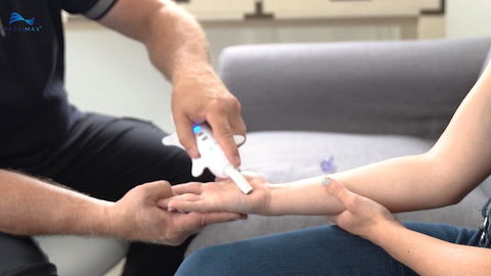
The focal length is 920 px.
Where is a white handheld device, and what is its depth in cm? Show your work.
Position in the image: (212, 156)
Endpoints: (172, 134), (252, 187)
Size in pixels = √((252 − 172)² + (187 − 134)²) = 96 px
Physical size ≈ 14.5 cm
Distance from the camera = focal length × physical size ÷ size in pixels = 920 × 14.5 ÷ 96 = 139.0 cm
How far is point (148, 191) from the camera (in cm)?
140.3
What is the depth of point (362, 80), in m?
1.88
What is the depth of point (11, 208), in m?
1.40
